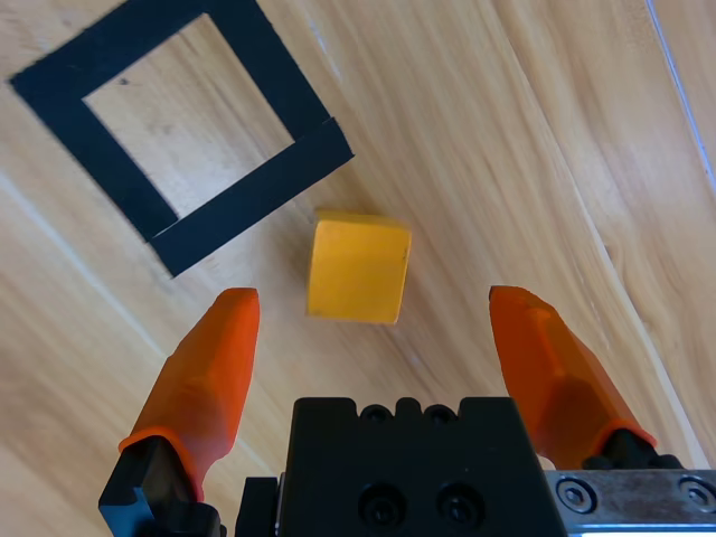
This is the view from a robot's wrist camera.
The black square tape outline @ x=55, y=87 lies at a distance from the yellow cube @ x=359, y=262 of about 5.7 in.
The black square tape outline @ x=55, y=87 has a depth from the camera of 7.1 in.
